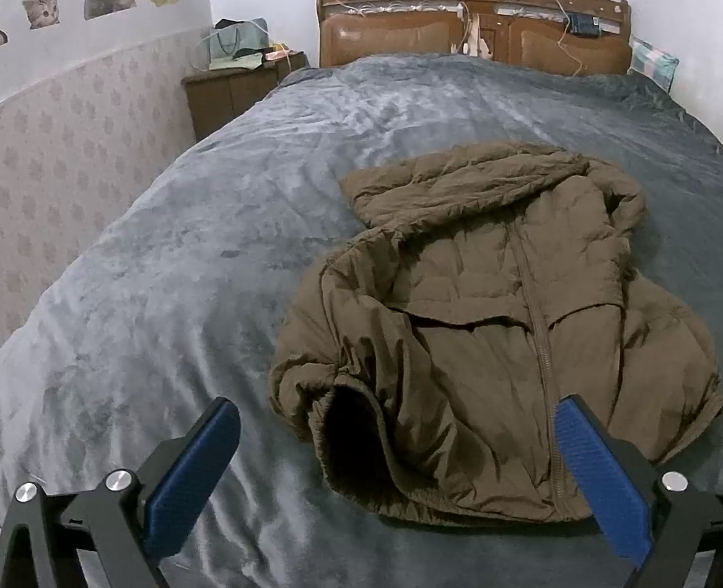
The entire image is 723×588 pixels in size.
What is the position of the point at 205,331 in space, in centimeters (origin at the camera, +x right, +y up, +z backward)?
(-17.9, -4.2, -40.9)

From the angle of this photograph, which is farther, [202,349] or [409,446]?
[202,349]

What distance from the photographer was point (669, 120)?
1.015m

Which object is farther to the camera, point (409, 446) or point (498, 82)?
point (498, 82)

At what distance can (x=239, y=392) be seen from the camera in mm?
349

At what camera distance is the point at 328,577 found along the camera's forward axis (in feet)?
0.733

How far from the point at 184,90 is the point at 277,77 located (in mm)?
710

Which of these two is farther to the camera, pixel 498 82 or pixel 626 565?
pixel 498 82

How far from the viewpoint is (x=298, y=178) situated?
0.704 metres

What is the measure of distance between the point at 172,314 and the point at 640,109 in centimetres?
171.2

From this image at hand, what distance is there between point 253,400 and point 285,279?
17.8cm

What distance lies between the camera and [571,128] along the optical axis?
901 millimetres

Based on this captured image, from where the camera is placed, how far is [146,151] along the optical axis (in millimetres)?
1895

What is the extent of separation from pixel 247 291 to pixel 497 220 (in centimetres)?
33.1

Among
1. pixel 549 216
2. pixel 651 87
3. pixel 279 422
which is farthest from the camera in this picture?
pixel 651 87

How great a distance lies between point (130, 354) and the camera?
1.293 feet

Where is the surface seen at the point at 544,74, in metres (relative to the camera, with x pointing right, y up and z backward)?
(0.863, 1.070, -1.466)

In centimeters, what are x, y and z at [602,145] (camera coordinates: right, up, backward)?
(62.1, 39.4, -79.6)

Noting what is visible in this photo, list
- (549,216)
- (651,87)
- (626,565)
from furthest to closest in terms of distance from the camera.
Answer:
(651,87)
(549,216)
(626,565)

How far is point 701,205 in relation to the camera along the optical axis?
54.4 centimetres

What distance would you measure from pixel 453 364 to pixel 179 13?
2.732 m

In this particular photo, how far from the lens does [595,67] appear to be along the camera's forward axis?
1590 millimetres

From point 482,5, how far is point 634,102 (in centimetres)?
113.6
